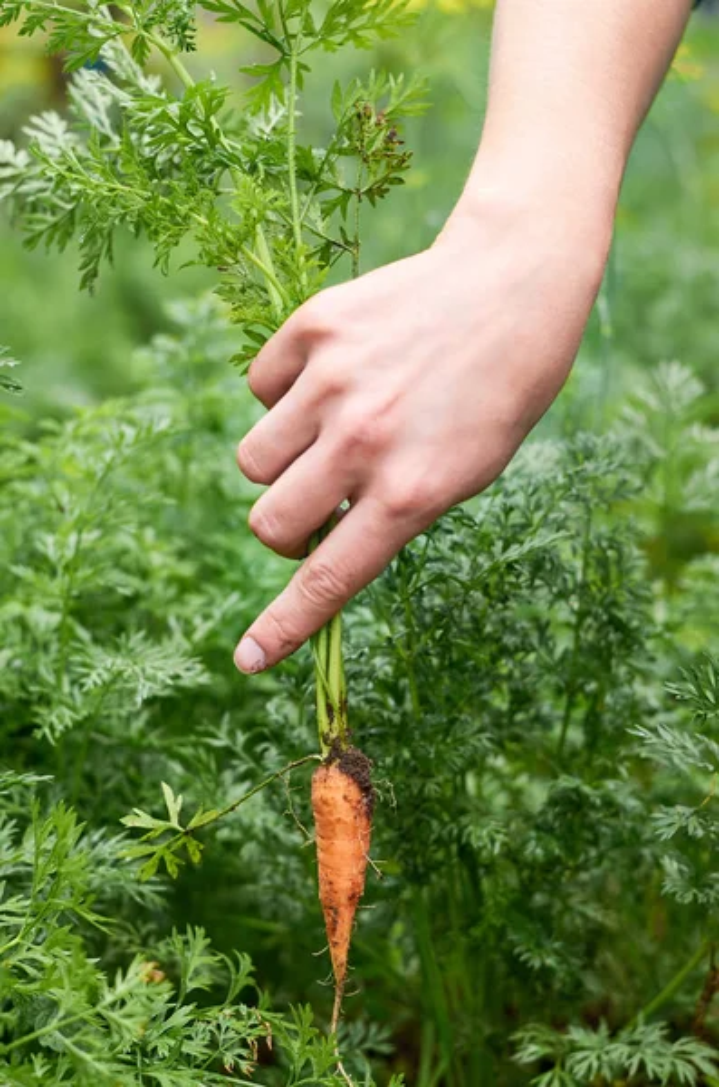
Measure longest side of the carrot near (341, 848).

10.5 centimetres

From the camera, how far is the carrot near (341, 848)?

70.1 centimetres

